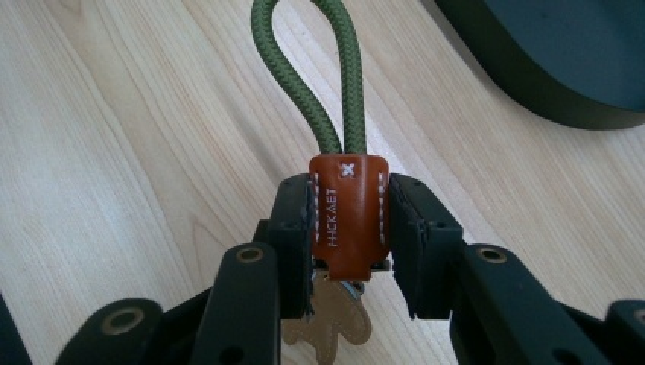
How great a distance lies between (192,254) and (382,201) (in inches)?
4.57

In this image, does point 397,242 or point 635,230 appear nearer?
point 397,242

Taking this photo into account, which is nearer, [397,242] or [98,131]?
[397,242]

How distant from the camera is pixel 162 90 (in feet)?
0.607

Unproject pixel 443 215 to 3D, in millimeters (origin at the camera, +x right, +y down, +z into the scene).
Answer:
(30, 8, 80)

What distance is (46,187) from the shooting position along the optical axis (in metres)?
0.175

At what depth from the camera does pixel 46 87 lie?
0.184 meters

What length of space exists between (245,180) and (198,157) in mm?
29

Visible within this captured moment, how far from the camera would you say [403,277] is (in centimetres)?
8.7

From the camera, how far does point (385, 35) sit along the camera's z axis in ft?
0.634

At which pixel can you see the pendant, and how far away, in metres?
(327, 323), 0.161 metres

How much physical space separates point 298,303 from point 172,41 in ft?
0.580

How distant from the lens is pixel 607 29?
0.194 metres

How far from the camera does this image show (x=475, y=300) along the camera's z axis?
6.4cm

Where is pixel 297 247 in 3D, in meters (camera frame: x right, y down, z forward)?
(-0.005, 0.015, 0.076)

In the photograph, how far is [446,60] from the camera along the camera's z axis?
0.191 m

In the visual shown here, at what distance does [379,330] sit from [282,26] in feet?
0.579

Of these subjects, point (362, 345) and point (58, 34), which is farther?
point (58, 34)
